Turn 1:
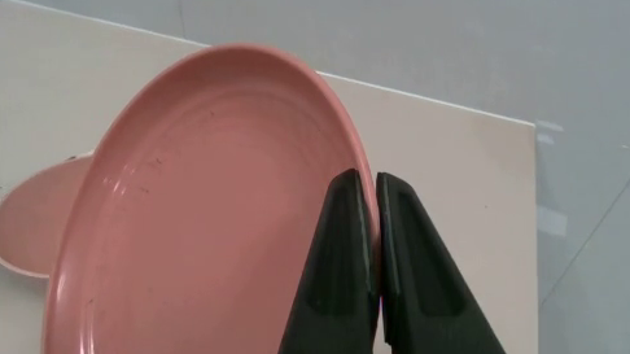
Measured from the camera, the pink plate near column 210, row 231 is 0.17 m away.
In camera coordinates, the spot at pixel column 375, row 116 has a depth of 0.65 m.
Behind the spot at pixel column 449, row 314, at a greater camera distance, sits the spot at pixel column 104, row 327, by 0.10 m.
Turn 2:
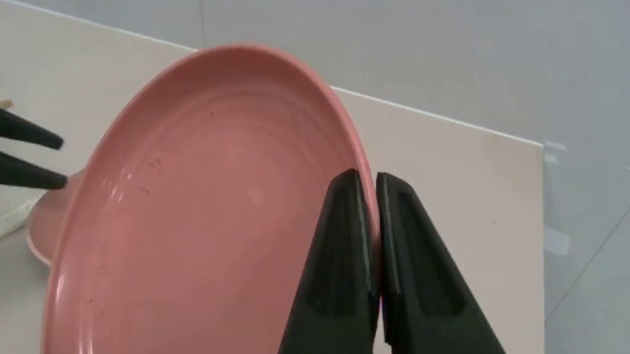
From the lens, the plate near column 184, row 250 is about 0.17 m away.
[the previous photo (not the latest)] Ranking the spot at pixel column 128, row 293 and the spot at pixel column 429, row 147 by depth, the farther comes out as the spot at pixel column 429, row 147.
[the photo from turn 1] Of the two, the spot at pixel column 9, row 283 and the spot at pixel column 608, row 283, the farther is the spot at pixel column 608, row 283.
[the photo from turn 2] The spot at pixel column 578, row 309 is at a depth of 0.80 m.
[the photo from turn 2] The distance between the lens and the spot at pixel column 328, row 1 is 0.66 m.
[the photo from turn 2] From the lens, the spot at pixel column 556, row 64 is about 0.57 m away.
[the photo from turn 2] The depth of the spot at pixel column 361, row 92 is 0.73 m.
